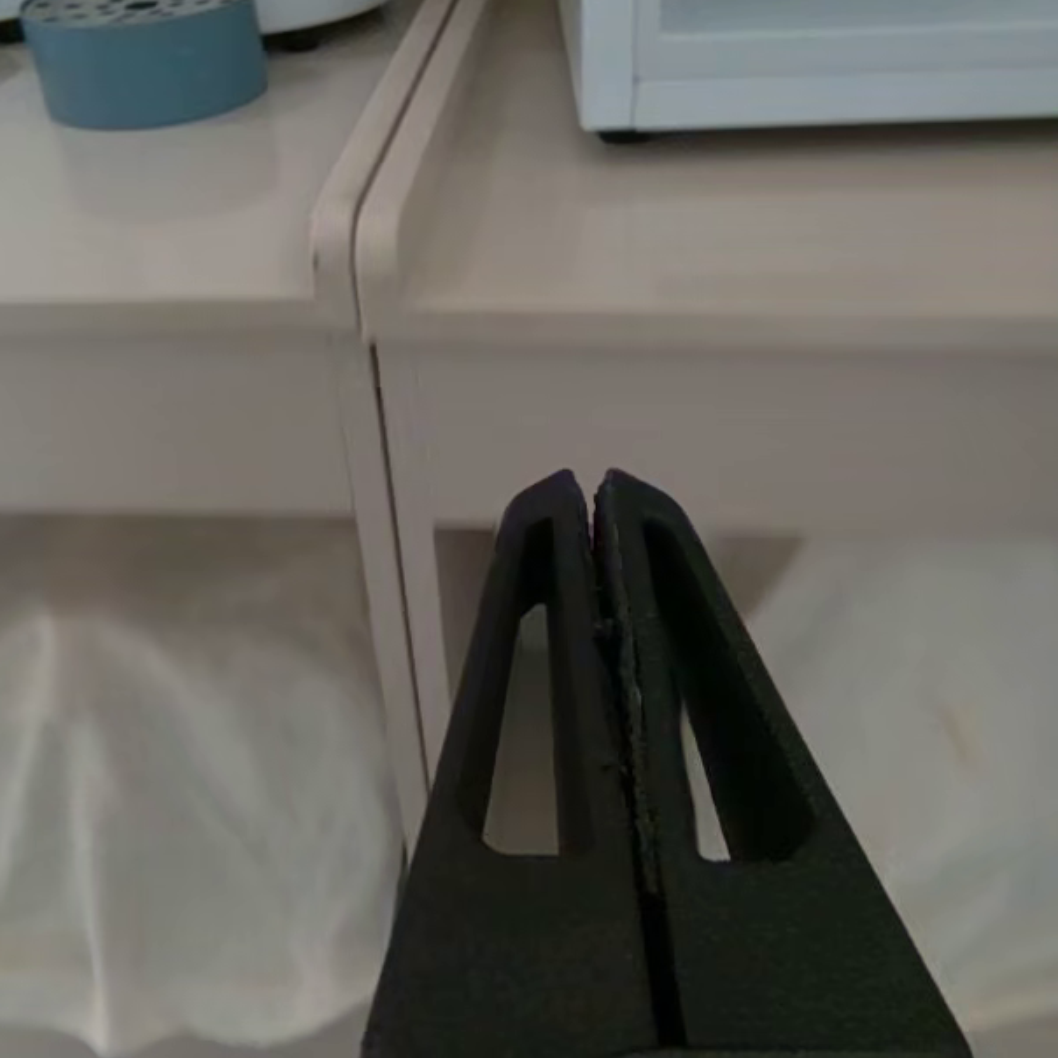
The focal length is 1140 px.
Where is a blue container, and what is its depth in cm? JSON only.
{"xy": [146, 37], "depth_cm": 54.5}
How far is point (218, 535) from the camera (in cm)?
75.1
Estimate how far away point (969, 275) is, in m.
0.412
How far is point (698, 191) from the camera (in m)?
0.475
